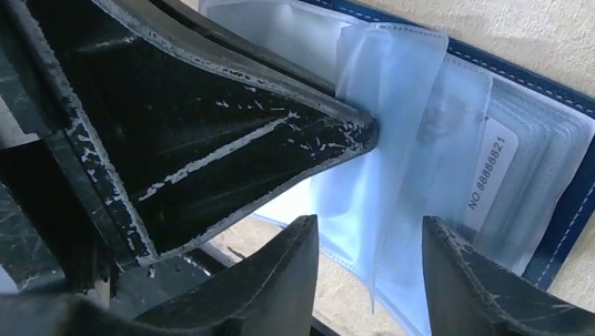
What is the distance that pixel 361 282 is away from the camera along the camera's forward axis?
211 millimetres

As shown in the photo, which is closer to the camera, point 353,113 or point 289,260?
point 289,260

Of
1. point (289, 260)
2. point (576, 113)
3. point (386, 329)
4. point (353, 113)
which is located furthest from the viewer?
point (386, 329)

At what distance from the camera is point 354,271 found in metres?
0.194

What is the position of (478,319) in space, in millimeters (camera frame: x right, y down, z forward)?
(26, 22, 67)

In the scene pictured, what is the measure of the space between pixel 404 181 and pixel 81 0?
105 mm

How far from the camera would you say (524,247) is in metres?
0.145

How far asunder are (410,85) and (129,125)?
0.081 metres

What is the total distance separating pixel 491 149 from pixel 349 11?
0.068m

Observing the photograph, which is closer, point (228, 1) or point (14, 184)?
point (14, 184)

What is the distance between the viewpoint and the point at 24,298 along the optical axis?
3.7cm

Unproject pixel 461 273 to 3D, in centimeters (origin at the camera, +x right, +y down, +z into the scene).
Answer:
(3.2, 2.0, 9.0)

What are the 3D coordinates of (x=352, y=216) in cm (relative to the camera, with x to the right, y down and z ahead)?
(2.1, 1.8, 18.2)

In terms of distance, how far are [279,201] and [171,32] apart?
0.104 m

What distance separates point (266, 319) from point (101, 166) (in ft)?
0.210

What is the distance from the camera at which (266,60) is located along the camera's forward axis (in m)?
0.145

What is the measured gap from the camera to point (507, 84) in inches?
5.27

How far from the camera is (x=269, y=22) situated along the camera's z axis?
17.7 cm

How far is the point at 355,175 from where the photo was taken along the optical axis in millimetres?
174

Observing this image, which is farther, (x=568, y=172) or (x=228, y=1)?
(x=228, y=1)

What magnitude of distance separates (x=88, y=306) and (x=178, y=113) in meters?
0.100

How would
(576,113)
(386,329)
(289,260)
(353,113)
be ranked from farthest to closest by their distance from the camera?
(386,329), (353,113), (576,113), (289,260)

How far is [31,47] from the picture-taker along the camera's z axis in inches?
4.01
